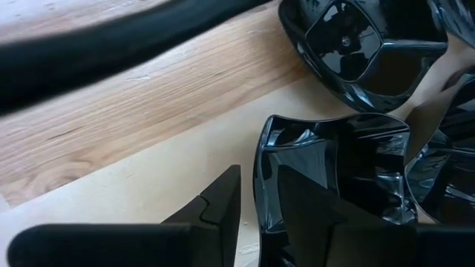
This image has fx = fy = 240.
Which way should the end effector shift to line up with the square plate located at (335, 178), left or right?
right
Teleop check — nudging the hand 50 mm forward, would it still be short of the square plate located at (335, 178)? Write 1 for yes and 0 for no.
0
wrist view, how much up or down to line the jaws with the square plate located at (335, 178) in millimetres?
down: 13 mm
